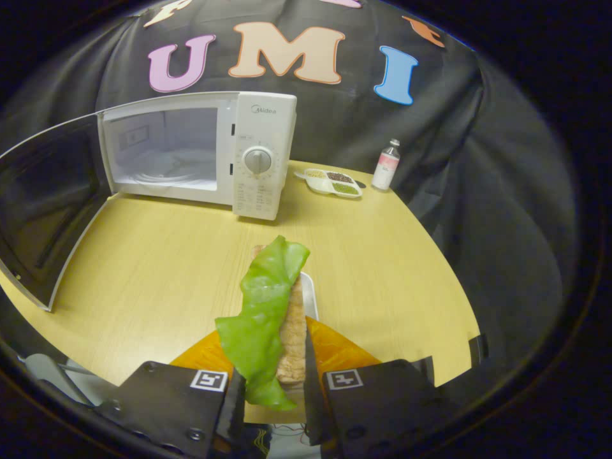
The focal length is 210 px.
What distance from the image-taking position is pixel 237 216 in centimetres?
37.9

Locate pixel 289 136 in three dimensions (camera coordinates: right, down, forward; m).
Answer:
(-0.020, -0.159, 0.277)

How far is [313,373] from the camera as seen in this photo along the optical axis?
0.228ft

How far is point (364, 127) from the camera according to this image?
0.612 m

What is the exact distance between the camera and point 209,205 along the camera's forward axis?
15.16 inches

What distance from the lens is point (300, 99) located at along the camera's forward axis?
53.7 cm

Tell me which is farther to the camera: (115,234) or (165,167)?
(165,167)

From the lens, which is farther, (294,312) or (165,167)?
(165,167)

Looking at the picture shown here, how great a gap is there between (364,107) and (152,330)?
2.724ft

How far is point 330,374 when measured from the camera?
6.4cm

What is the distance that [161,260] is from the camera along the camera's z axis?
0.248 m

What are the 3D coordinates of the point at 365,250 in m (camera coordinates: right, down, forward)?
(0.116, 0.044, 0.378)

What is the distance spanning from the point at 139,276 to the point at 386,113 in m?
0.844

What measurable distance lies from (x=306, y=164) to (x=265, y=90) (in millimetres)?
334

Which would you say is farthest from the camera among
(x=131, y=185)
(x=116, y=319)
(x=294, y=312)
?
(x=131, y=185)

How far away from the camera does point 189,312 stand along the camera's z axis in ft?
0.658

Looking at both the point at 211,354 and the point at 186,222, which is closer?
the point at 211,354

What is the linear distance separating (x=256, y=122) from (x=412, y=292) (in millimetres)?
400

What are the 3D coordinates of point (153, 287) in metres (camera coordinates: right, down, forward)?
(-0.205, 0.092, 0.208)

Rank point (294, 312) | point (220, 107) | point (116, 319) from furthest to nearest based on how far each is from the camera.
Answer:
point (220, 107) > point (116, 319) > point (294, 312)

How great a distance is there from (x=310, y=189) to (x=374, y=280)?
0.325m

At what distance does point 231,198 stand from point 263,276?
0.300 meters

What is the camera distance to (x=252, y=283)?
0.110 meters
